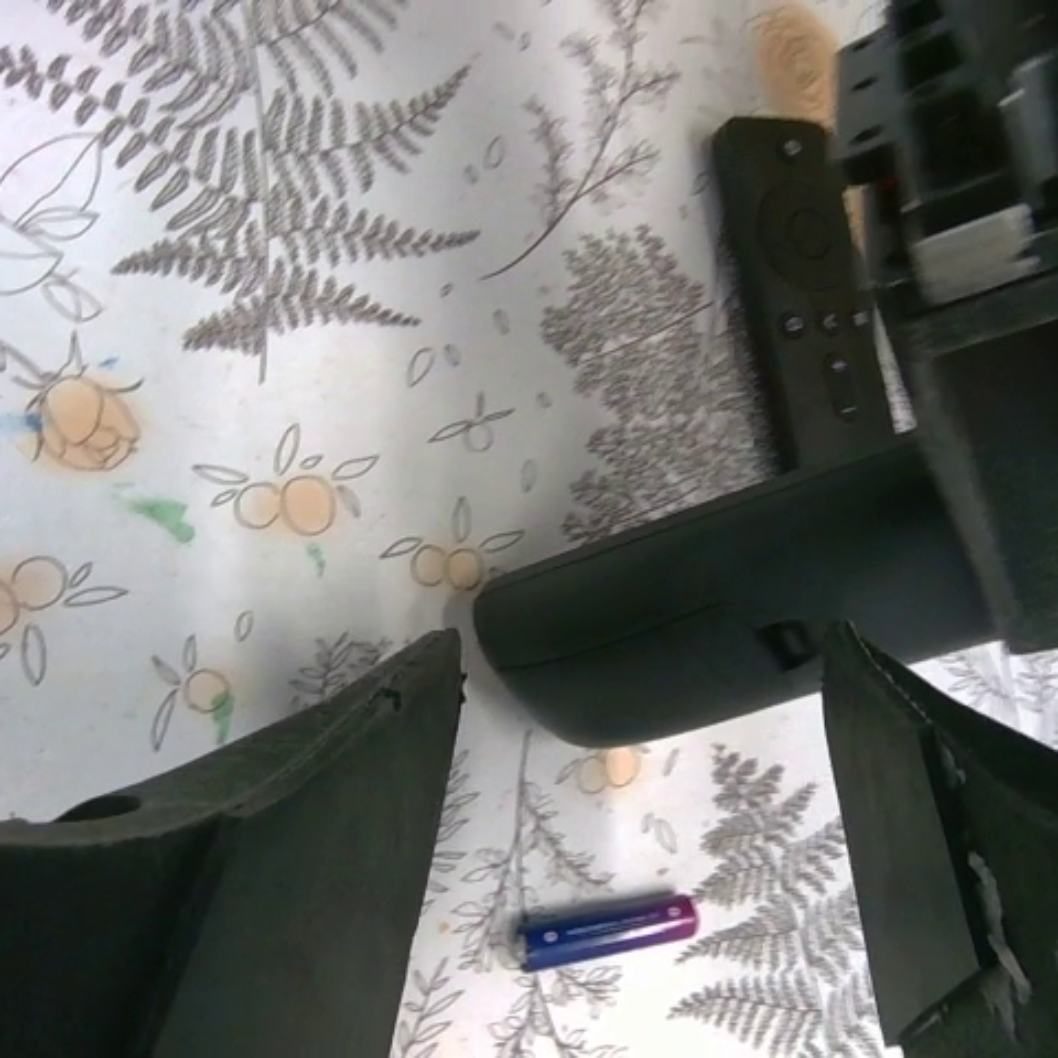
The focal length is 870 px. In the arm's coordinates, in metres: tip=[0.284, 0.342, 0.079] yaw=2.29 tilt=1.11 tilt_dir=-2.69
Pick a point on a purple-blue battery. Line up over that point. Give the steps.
Purple-blue battery: pixel (556, 942)
Where the gripper would land: (598, 653)
Offset right in the image ≈ 0.007 m, ignoring height (the point only appears left of the landing spot because of the viewpoint)
Offset up in the image ≈ -0.062 m
Image right, in the arm's axes = (cos(yaw), sin(yaw)) = (cos(2.29), sin(2.29)) = (-0.659, 0.752)
Image up, in the arm's axes = (-sin(yaw), cos(yaw)) = (-0.752, -0.659)
Move = offset right × image right + offset up × image up = 0.007 × (-0.659, 0.752) + (-0.062) × (-0.752, -0.659) = (0.042, 0.046) m
New position = tip + move = (0.284, 0.342) + (0.042, 0.046) = (0.326, 0.388) m
Length of the move = √(0.042² + 0.046²) = 0.062 m
Lined up before moving (within 0.02 m)? 0.062 ≥ 0.02, so no
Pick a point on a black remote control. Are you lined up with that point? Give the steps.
Black remote control: pixel (776, 181)
Where the gripper would land: (598, 653)
Offset right in the image ≈ 0.062 m
Offset up in the image ≈ 0.130 m
Image right, in the arm's axes = (cos(yaw), sin(yaw)) = (cos(2.29), sin(2.29)) = (-0.659, 0.752)
Image up, in the arm's axes = (-sin(yaw), cos(yaw)) = (-0.752, -0.659)
Move = offset right × image right + offset up × image up = 0.062 × (-0.659, 0.752) + 0.130 × (-0.752, -0.659) = (-0.139, -0.039) m
New position = tip + move = (0.284, 0.342) + (-0.139, -0.039) = (0.145, 0.303) m
Length of the move = √((-0.139)² + (-0.039)²) = 0.144 m
Lined up (within 0.02 m)? 0.144 ≥ 0.02, so no
